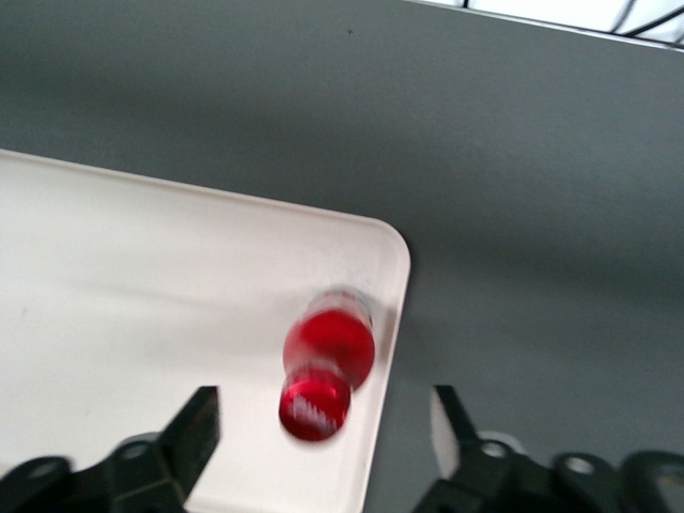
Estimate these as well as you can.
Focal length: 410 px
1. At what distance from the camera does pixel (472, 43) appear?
The camera is 12.9 inches from pixel (472, 43).
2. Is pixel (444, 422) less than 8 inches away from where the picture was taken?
Yes
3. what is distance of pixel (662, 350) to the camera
I'd estimate 13.4 inches.
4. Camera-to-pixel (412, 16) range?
Depth: 12.9 inches.
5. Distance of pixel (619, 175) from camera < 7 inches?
No
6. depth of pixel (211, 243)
13.3 inches from the camera.
